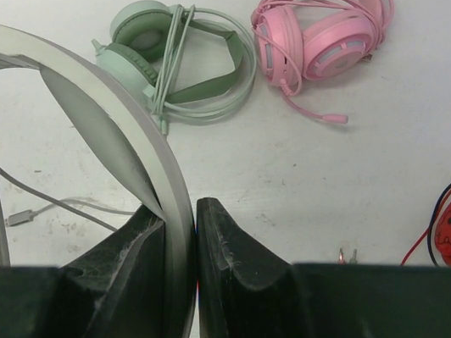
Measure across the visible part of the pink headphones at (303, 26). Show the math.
Real span ~ 15.5 cm
Endpoints: (258, 6), (367, 55)
Span in pixels = sqrt((367 - 258)**2 + (55 - 6)**2) = 120 px
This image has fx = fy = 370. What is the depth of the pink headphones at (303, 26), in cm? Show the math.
Distance = focal length * real span / span in pixels = 370 * 15.5 / 120 = 47.8 cm
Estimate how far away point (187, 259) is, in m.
0.114
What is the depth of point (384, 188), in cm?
48.0
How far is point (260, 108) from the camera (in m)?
0.541
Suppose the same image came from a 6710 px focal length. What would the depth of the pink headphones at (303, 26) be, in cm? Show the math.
Distance = focal length * real span / span in pixels = 6710 * 15.5 / 120 = 866.7 cm
